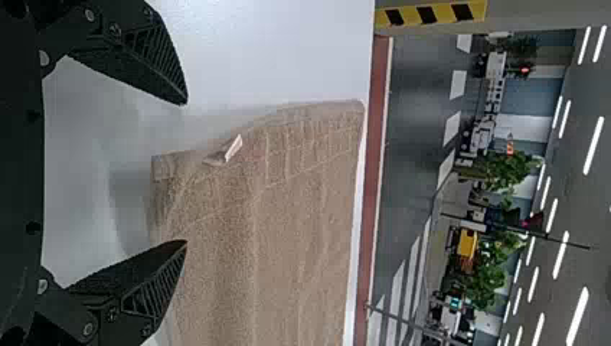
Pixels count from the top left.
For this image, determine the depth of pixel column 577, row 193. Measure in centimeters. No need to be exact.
705 cm
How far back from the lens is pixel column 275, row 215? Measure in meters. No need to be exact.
0.32 m
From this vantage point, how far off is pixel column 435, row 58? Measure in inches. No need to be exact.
178 in
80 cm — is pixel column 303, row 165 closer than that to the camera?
yes
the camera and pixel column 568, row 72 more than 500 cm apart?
yes
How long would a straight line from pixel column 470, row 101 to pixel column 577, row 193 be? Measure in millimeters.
3389 mm
